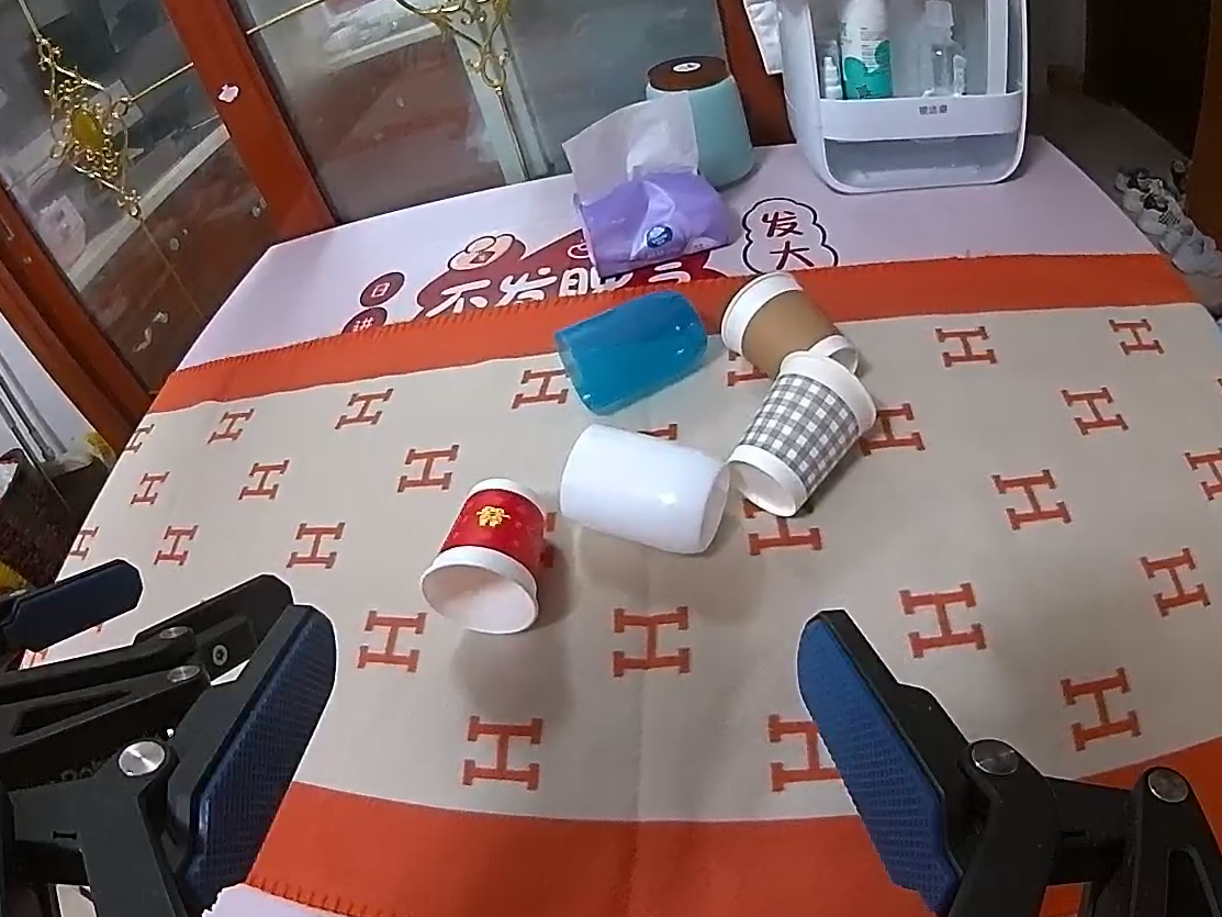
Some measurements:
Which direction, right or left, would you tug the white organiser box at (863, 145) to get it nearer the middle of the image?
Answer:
left
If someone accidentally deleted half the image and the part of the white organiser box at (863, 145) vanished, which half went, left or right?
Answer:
right
